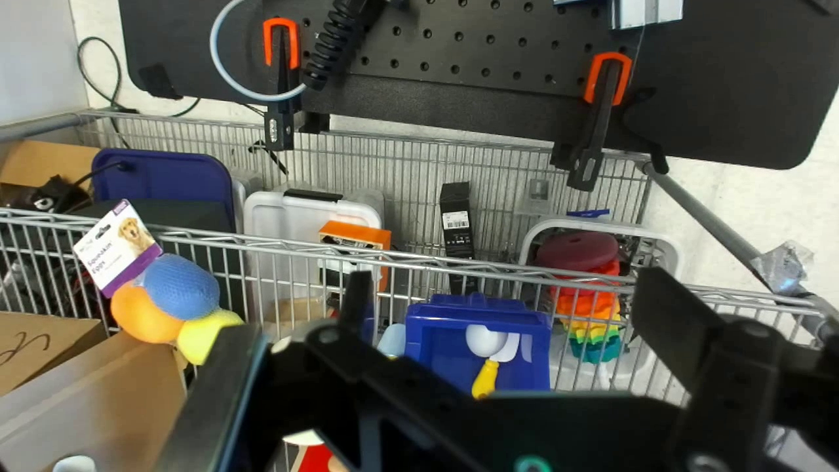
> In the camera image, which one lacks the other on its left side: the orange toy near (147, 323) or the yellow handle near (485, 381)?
The orange toy
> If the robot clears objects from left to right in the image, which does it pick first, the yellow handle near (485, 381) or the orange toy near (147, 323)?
The orange toy
